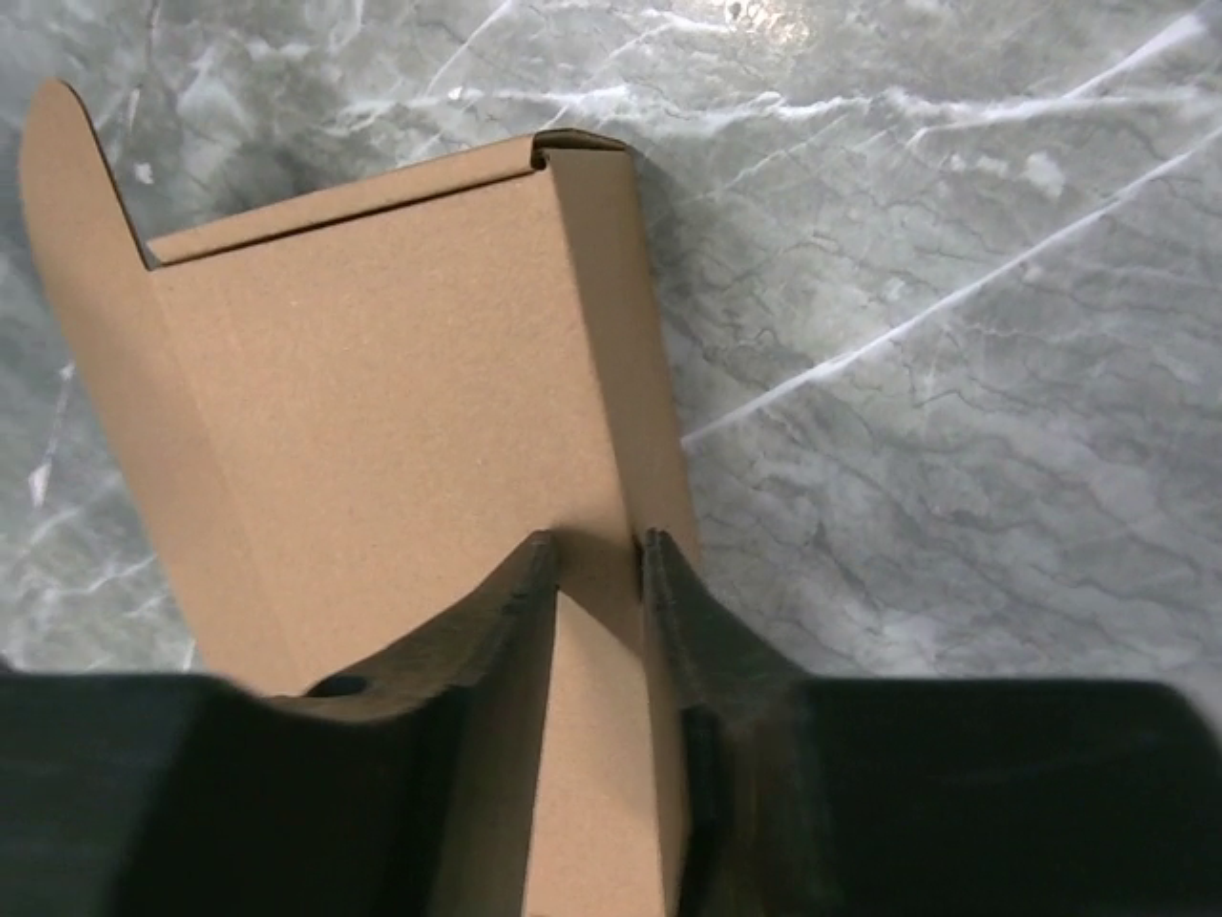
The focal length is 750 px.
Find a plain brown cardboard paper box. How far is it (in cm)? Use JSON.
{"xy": [371, 381], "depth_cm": 14.8}
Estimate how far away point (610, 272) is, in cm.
14.7
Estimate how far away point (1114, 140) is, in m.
0.138
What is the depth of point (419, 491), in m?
0.154
